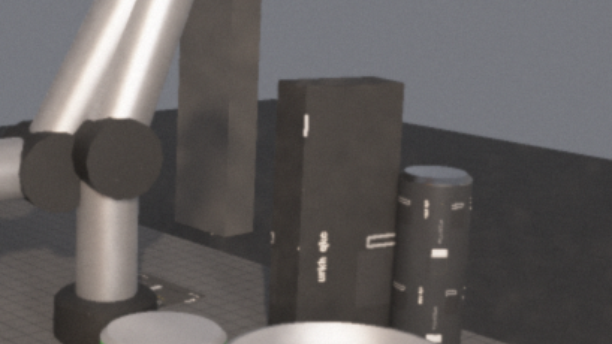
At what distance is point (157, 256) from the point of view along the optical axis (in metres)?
1.101

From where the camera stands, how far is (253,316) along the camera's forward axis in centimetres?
94.6

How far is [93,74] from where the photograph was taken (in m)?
0.835

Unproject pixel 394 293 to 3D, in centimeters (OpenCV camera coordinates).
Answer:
(6.5, 9.0, 88.0)

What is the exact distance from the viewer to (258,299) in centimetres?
98.8

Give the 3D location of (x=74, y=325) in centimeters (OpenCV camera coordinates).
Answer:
(-16.6, 11.0, 84.2)

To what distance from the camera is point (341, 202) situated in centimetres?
85.8

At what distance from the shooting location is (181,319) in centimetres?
82.2

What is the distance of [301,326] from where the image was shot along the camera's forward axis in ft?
2.649

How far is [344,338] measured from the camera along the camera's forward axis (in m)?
0.812

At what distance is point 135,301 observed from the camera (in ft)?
2.807

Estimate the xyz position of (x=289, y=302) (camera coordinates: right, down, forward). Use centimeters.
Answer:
(-1.2, 9.5, 86.3)
